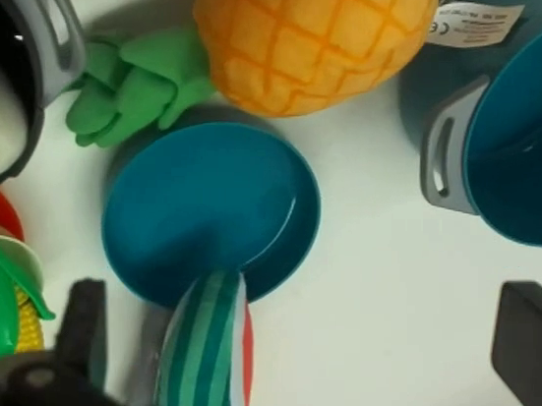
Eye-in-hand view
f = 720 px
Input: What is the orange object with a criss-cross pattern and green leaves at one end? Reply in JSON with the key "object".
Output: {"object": "toy pineapple"}
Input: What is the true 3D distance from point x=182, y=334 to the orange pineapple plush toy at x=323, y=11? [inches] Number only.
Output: 6.8
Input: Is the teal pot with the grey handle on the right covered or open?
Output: It is open, with no lid on it.
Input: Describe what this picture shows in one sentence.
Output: A gripper's camera looks down on a white surface with a toy pineapple, a round teal dish with a striped object at its edge, a teal pot with a grey handle, and part of a toy corn cob at the left.
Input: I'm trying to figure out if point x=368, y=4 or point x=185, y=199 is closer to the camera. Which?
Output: point x=368, y=4
